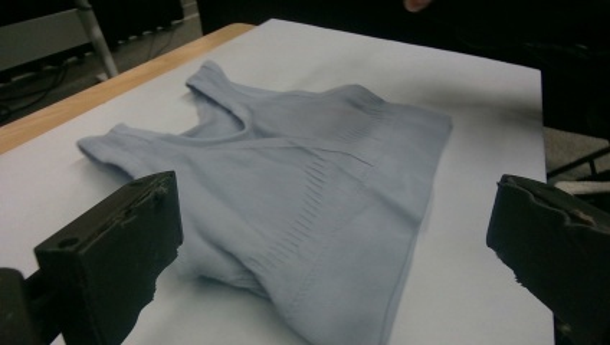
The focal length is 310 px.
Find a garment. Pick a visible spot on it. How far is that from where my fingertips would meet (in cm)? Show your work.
Where the fingertips would meet: at (331, 193), depth ≈ 11.4 cm
Garment: at (304, 167), depth ≈ 26.4 cm
Ahead = object depth - fingertip depth = 26.4 - 11.4 = 15.0 cm
Right of the fingertips ≈ -1.0 cm
Down from the fingertips ≈ -1.2 cm
Straight-line distance = √(ahead² + right² + down²) = √(15.0² + (-1.0)² + (-1.2)²) = 15.1 cm
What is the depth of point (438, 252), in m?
0.246
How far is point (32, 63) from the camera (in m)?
1.668
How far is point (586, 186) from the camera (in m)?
0.323
